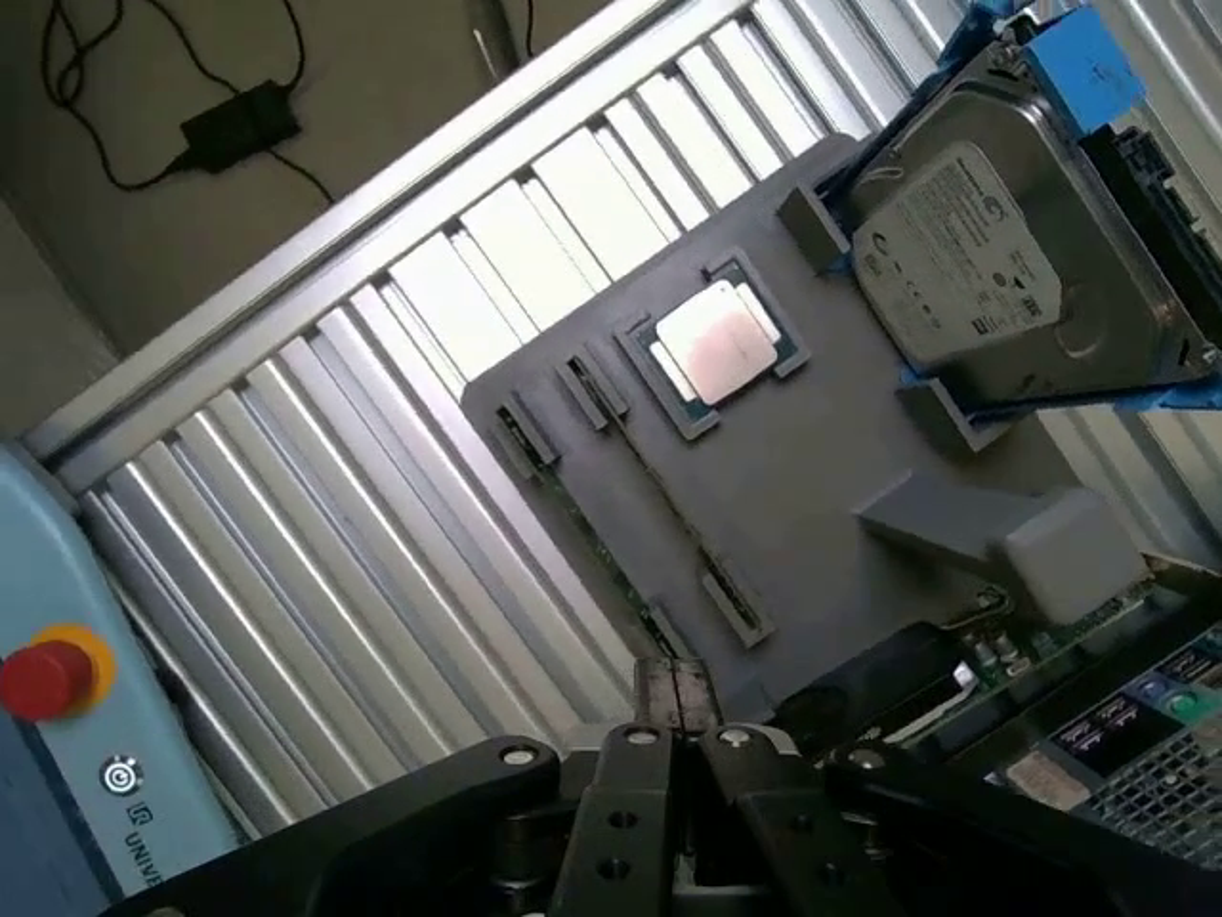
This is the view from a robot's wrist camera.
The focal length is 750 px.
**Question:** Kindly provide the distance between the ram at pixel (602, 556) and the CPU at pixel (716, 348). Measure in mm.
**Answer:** 103 mm

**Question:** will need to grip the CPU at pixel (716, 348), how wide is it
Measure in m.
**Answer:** 0.044 m

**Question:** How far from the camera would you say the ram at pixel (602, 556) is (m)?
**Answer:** 0.334 m

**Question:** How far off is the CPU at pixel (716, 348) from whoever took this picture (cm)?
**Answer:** 31.4 cm

